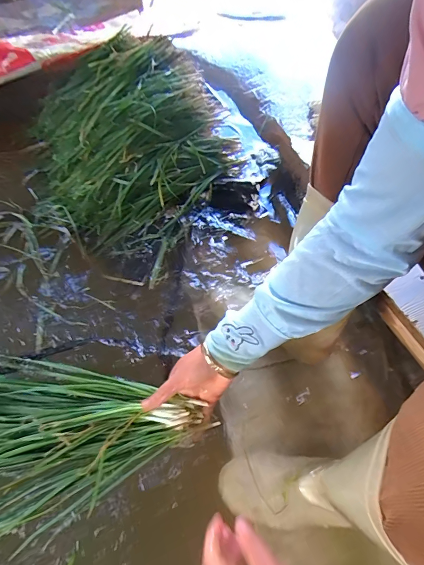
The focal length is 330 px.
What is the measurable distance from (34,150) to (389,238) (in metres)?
0.89

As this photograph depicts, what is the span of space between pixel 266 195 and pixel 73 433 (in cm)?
60.0

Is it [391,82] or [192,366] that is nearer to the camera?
[391,82]

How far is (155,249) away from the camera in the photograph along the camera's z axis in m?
0.65

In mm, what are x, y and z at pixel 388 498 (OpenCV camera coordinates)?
(118, 145, 220)

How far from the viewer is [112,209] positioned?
2.297 feet

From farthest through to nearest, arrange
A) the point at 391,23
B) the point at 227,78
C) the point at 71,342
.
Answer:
the point at 227,78 > the point at 71,342 > the point at 391,23

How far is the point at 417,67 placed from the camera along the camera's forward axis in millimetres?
215

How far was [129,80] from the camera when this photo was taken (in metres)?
0.76

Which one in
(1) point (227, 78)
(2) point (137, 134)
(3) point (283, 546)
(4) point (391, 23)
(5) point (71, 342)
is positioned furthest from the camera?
(1) point (227, 78)

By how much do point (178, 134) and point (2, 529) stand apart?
0.74 metres

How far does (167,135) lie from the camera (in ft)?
2.37

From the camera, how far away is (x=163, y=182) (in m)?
0.70

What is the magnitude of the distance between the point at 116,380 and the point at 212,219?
14.67 inches

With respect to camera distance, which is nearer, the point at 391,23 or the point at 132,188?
the point at 391,23

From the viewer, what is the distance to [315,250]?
351 mm

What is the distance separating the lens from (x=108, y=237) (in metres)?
0.68

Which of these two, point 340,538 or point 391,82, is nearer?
point 391,82

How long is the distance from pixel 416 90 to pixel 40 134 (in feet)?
3.00

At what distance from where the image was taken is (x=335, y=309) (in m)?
0.36

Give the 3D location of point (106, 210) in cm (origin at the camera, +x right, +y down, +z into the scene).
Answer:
(-22.6, -15.5, 69.9)

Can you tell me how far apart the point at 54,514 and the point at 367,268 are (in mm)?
478

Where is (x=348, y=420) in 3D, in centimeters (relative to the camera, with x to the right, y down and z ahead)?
(21.8, 22.1, 52.3)
